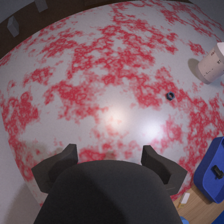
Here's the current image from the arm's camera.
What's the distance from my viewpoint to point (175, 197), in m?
0.17
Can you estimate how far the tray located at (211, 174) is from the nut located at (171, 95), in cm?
22
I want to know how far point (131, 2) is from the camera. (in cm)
35
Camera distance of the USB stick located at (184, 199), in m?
0.16
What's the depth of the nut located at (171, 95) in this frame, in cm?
22
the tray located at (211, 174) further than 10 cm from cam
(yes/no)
Yes.
